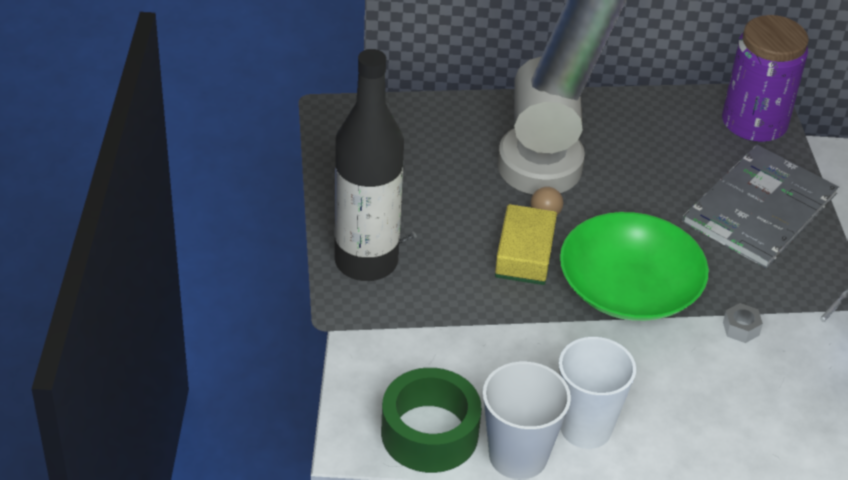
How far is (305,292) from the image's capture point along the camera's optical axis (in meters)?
2.712

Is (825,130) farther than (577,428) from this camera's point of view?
Yes

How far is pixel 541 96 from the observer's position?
191.7 centimetres

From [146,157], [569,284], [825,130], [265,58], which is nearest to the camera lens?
[569,284]

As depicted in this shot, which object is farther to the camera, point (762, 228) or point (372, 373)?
point (762, 228)

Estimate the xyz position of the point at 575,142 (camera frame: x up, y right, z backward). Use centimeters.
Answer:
(11.8, 18.3, -195.0)

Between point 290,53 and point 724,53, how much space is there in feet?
3.347

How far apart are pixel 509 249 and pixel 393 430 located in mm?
311

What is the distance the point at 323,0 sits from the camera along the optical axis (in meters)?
3.299

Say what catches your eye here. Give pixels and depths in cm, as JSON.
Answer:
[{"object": "book", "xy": [760, 205], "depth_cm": 199.3}, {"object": "cup", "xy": [526, 406], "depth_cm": 170.8}]

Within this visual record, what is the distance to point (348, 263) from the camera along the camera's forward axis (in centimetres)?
187.5

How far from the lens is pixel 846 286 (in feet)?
6.288

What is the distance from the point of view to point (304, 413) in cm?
252.7

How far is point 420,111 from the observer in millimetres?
2111

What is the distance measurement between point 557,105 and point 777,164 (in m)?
0.328

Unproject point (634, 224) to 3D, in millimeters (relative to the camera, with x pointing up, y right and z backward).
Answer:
(19, 252, -1934)

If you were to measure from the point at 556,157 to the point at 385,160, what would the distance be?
0.310 meters

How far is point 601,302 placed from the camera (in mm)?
1872
